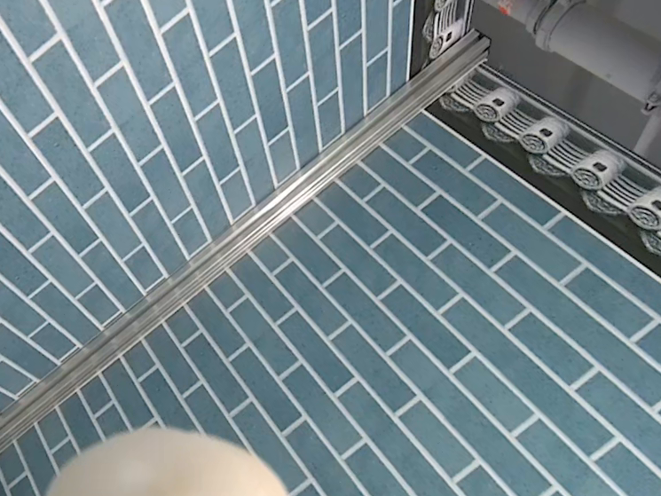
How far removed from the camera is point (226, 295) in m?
0.859

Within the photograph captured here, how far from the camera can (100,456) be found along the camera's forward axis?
0.057 m

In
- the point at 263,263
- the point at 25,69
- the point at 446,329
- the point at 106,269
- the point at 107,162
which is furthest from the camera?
the point at 263,263

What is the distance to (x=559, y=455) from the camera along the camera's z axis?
741mm

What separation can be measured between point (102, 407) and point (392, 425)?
1.292 ft

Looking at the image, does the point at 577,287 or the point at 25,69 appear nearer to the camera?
the point at 25,69

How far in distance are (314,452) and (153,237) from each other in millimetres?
334

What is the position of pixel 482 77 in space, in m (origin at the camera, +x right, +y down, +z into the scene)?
(0.198, -0.223, 0.988)

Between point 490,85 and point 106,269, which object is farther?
point 490,85

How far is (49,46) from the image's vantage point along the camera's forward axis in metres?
0.513

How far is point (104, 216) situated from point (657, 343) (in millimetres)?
641

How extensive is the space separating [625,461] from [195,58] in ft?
2.001

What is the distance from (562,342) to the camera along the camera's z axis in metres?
0.798

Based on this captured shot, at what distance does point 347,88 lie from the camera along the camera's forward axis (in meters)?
0.874

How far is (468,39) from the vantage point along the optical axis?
0.998m

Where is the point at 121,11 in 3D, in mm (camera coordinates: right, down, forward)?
(-199, -209, 550)

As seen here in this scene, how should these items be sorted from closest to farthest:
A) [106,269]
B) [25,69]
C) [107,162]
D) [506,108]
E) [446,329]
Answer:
1. [25,69]
2. [107,162]
3. [106,269]
4. [446,329]
5. [506,108]

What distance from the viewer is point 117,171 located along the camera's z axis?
66.2 cm

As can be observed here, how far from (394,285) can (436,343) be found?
0.089 metres

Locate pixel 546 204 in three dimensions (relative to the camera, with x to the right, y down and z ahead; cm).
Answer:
(25.6, -4.5, 88.2)

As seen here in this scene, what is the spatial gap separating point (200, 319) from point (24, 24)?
464 mm

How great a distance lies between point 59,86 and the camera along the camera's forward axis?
1.785ft

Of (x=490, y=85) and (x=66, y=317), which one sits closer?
(x=66, y=317)
